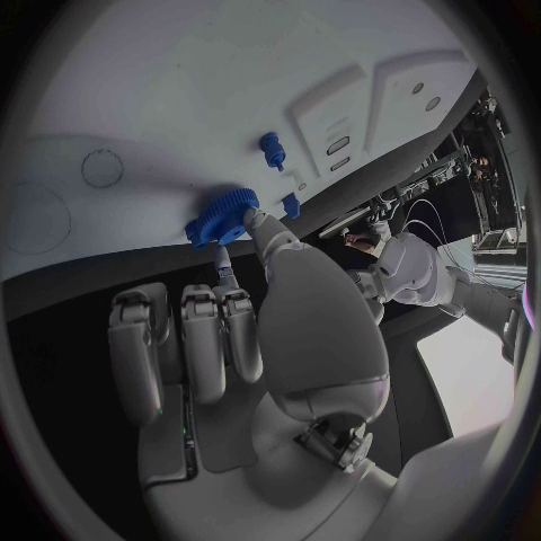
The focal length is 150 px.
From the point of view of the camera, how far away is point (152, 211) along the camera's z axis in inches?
3.50

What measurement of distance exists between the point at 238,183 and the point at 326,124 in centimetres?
7.6

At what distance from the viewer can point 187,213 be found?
117mm

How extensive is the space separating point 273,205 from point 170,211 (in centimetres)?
12.8

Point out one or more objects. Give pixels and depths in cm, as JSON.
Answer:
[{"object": "gear", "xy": [224, 218], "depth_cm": 12.6}]

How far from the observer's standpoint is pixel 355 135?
0.328 ft

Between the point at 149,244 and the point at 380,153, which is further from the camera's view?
the point at 380,153

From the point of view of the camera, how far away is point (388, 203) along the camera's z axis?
2.974 feet

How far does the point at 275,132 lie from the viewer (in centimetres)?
8.2

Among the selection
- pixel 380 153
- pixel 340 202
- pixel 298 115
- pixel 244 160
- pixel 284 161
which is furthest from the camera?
pixel 340 202

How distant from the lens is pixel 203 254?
9.57 inches

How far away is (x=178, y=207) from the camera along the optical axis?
0.342 feet

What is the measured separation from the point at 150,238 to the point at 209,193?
0.218ft

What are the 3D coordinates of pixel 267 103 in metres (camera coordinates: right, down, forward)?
(0.001, -0.070, 0.060)

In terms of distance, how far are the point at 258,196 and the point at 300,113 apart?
3.57 inches

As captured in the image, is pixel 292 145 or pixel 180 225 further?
pixel 180 225

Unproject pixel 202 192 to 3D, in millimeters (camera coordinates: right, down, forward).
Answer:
(-49, -48, 104)

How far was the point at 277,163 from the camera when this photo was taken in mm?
87
